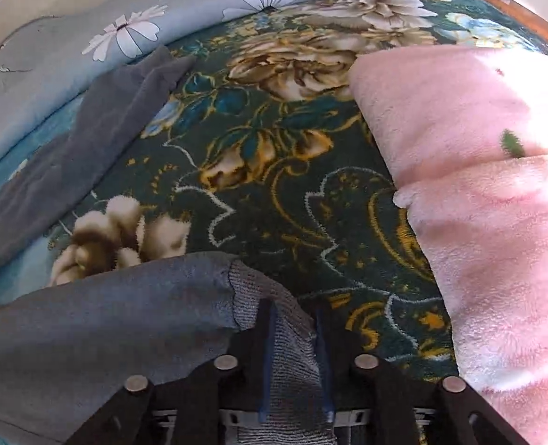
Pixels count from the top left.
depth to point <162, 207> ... 22 cm.
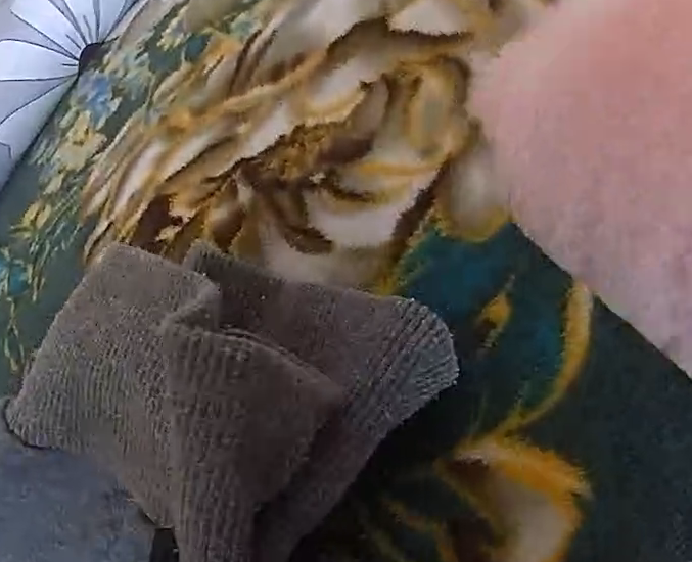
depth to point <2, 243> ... 33 cm.
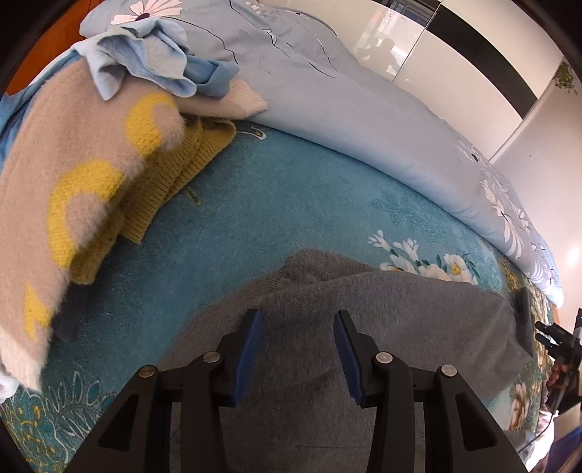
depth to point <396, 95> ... 63 cm.
